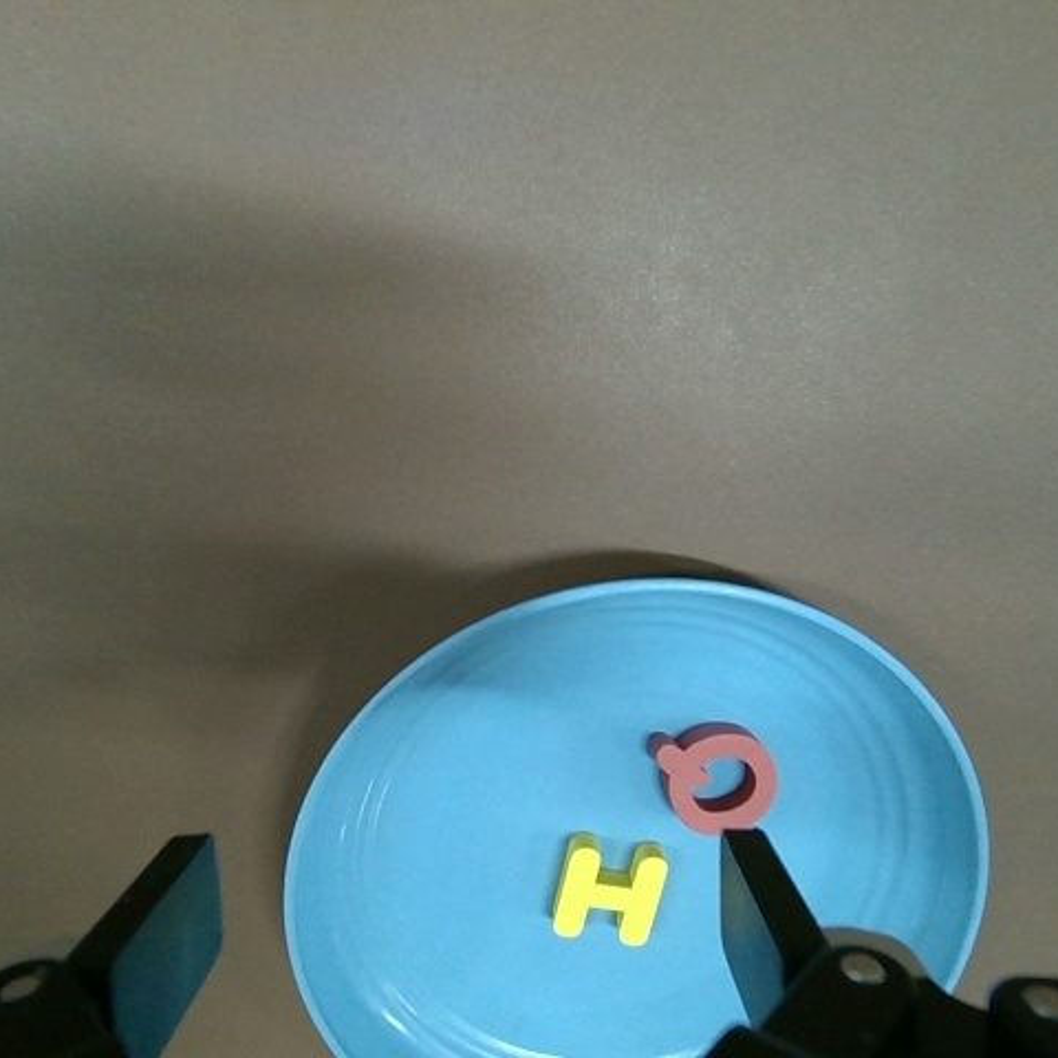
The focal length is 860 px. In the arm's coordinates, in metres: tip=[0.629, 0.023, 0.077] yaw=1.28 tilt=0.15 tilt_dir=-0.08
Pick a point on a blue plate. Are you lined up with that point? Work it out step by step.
Blue plate: at (457, 818)
Going straight down, the gripper lands at: (475, 682)
Error right in the picture ≈ -0.007 m
Error up in the picture ≈ -0.045 m
Picture right, in the arm's axes = (cos(yaw), sin(yaw)) = (cos(1.28), sin(1.28)) = (0.287, 0.958)
Picture up, in the arm's axes = (-sin(yaw), cos(yaw)) = (-0.958, 0.287)
Move = error right · picture right + error up · picture up = -0.007 · (0.287, 0.958) + (-0.045) · (-0.958, 0.287) = (0.041, -0.020) m
Target = tip + move = (0.629, 0.023) + (0.041, -0.020) = (0.670, 0.003) m
Distance to move = √(0.041² + (-0.020)²) = 0.046 m
Lined up (within 0.02 m)? 0.046 ≥ 0.02, so no
